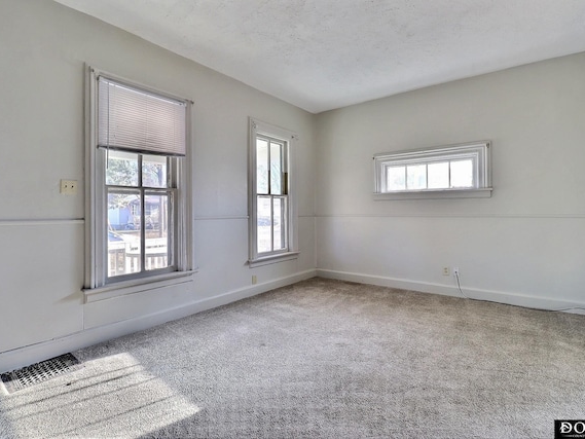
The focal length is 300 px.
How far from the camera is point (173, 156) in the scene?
3062mm

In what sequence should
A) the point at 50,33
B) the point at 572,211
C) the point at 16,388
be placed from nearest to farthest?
the point at 16,388
the point at 50,33
the point at 572,211

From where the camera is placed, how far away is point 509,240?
11.2ft

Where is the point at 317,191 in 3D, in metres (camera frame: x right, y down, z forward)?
(0.41, -0.46, 5.01)

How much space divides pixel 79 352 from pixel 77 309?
0.32m

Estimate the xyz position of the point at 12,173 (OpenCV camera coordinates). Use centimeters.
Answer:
(-192, -32, 214)

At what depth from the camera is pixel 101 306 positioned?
2.54m

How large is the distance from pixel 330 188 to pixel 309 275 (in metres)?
1.42

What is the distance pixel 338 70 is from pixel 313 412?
3.29 m

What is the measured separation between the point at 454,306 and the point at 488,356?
1.20m

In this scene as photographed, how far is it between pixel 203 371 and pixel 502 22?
362 cm

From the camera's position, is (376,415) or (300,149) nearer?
(376,415)

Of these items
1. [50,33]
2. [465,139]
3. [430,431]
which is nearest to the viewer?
[430,431]

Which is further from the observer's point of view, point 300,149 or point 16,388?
point 300,149

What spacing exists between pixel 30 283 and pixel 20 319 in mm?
247

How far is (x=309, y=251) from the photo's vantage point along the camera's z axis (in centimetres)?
492

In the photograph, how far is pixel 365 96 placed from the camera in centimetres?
422

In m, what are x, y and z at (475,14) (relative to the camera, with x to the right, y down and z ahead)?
(1.49, -1.66, 2.44)

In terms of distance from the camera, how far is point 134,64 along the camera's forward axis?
276 cm

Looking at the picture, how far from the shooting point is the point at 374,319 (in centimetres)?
303

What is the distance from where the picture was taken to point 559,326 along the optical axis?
8.98 feet

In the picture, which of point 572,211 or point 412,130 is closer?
point 572,211

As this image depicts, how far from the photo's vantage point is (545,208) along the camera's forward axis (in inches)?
126
